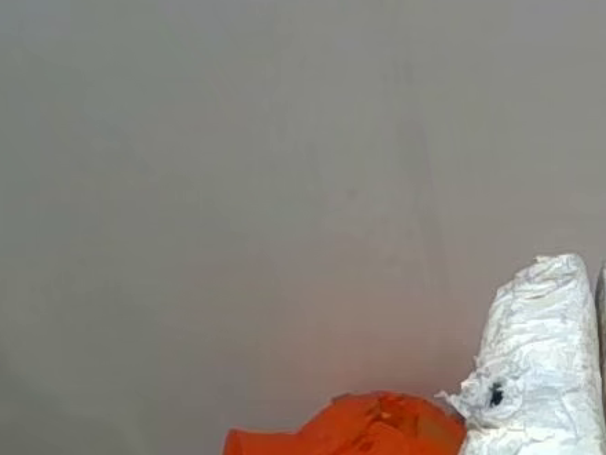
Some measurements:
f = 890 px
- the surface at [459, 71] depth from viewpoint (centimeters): 63
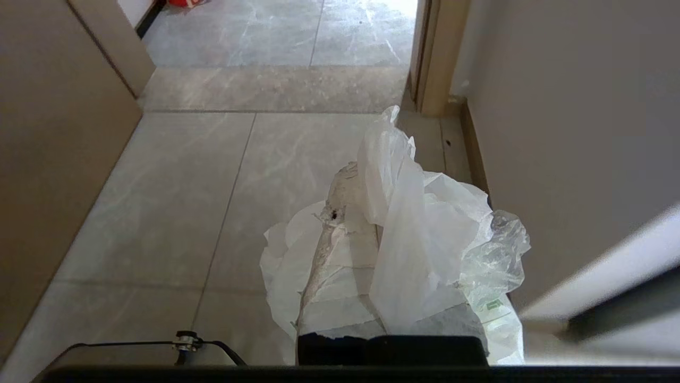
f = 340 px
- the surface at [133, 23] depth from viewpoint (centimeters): 143
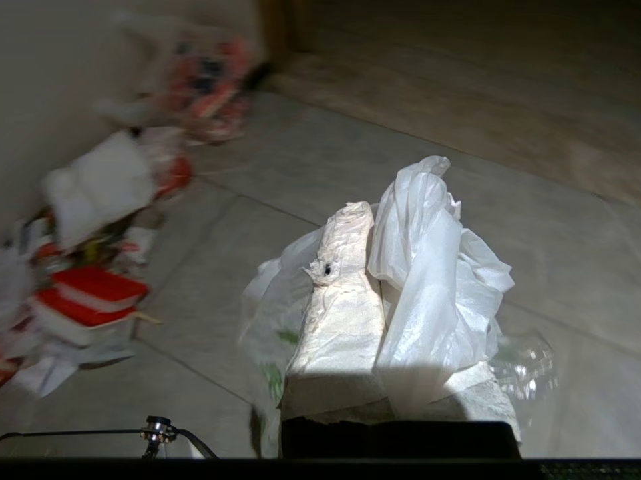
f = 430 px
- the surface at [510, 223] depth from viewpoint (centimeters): 96
